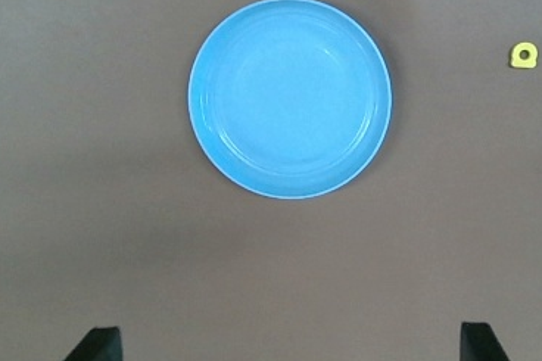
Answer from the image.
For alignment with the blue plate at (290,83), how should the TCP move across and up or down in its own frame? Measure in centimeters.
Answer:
Left 3.0 cm, up 6.3 cm.
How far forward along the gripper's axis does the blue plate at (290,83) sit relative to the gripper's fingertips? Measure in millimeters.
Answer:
416 mm.
